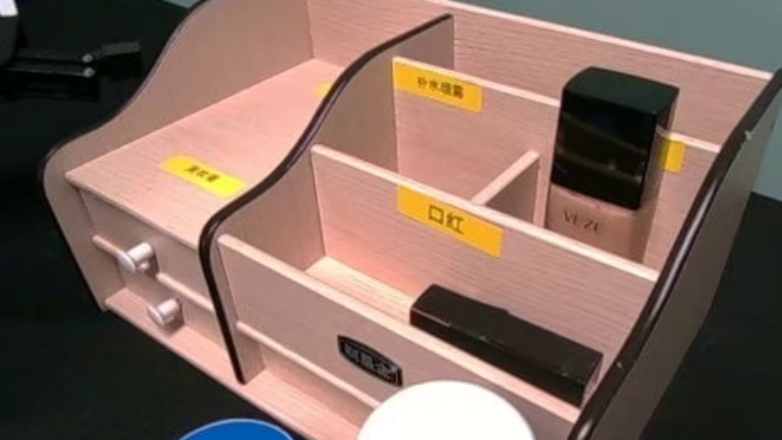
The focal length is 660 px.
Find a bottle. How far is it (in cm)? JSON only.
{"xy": [613, 113], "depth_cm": 22.9}
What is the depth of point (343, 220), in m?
0.302
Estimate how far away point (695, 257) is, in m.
0.228
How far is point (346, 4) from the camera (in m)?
0.381
